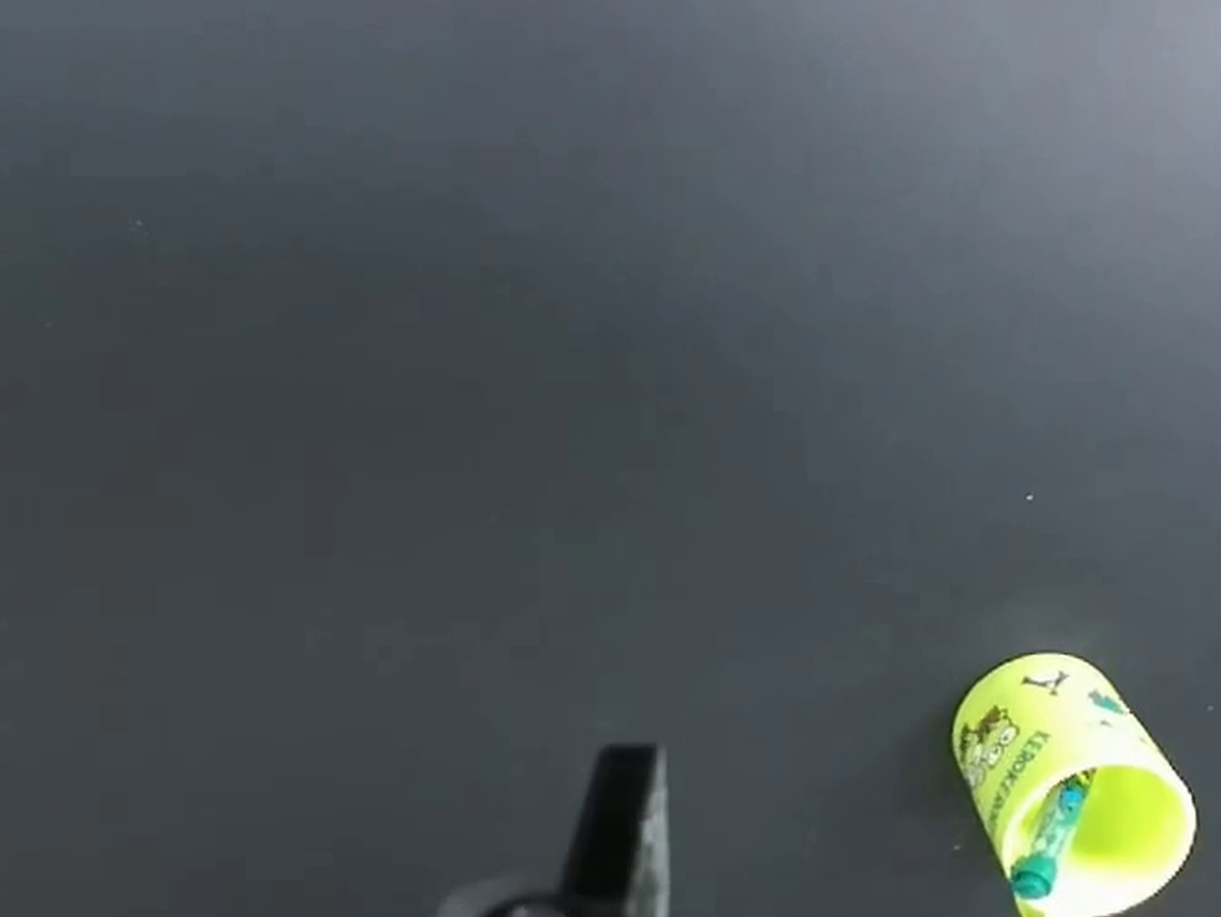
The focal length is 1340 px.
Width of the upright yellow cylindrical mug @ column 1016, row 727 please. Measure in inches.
3
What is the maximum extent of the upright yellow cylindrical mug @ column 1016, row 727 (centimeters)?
12
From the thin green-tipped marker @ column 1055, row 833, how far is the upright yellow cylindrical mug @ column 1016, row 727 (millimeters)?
50
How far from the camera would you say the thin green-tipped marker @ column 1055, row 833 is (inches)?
23
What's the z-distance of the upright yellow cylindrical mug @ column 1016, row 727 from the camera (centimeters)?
60
